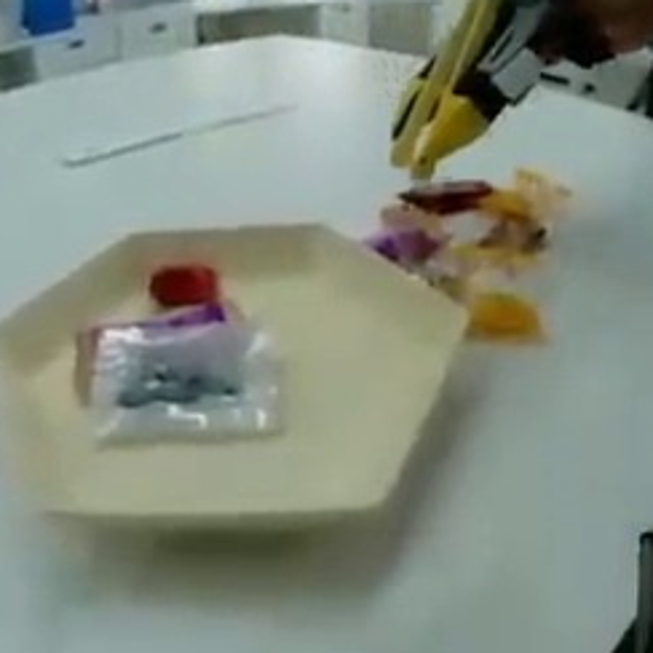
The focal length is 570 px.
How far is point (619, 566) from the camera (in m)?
0.169
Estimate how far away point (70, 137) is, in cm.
63.3
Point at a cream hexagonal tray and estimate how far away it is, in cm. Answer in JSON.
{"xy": [351, 384], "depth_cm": 25.6}
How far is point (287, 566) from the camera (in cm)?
18.3
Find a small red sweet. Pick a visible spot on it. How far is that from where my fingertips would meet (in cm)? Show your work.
Where the fingertips would meet: pixel (288, 513), depth: about 12.4 cm
Small red sweet: pixel (183, 285), depth: about 30.8 cm
Forward = object depth - fingertip depth = 30.8 - 12.4 = 18.4 cm
Right of the fingertips: about -6.1 cm
Down from the fingertips: about -5.6 cm
Straight-line distance = sqrt(forward^2 + right^2 + down^2) = sqrt(18.4^2 + (-6.1)^2 + (-5.6)^2) = 20.2 cm
